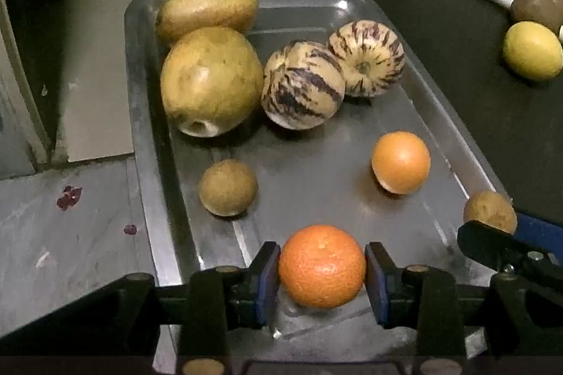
### Someone named the side of the small brown fruit at x=229, y=188 that the loose orange at x=401, y=161 is on and got it right. Which side did they name, right or left?
A) right B) left
A)

### Dragging both straight at the camera, does the loose orange at x=401, y=161 reach it before the mandarin at x=321, y=265?
A) no B) yes
A)

### Shifting my gaze from the small brown fruit at x=229, y=188 to the mandarin at x=321, y=265 in this shot, do my eyes move left or right?
A) left B) right
B)

### Treated as a south-up map, would the small brown fruit at x=229, y=188 lie to the south of the mandarin at x=321, y=265?
A) yes B) no
A)

### Taking x to grow rightward, would the offset dx = x_centre - x_object for the metal tray at x=144, y=125 be negative or positive?
A) negative B) positive
B)

